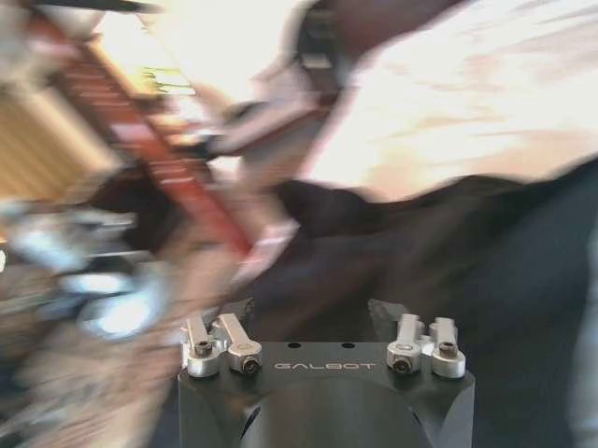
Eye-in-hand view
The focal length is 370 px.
1. Checking: how far is the point at x=558, y=188 from my camera right now?
45 centimetres
